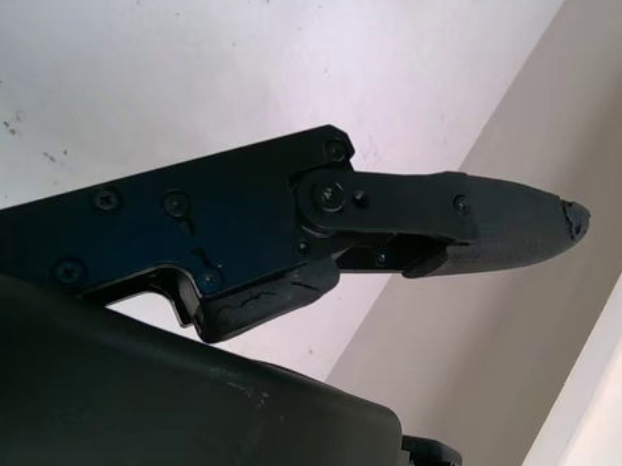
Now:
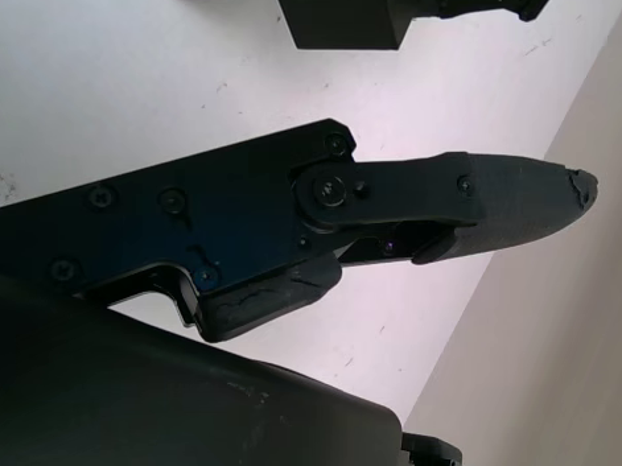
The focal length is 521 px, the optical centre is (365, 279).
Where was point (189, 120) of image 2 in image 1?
[122, 14]
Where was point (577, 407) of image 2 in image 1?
[505, 346]
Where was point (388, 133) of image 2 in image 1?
[333, 59]
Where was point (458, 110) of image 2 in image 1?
[408, 45]
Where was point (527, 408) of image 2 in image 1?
[458, 345]
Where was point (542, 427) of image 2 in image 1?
[470, 363]
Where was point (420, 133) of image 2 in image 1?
[367, 64]
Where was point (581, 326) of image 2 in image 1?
[516, 272]
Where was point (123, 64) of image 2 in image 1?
out of view
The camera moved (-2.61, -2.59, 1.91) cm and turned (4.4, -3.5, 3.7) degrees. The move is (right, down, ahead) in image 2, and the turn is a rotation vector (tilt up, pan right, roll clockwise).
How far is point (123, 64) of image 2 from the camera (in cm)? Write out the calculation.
In image 1: out of view, so can't triangulate
Estimated depth ≈ 21.8 cm
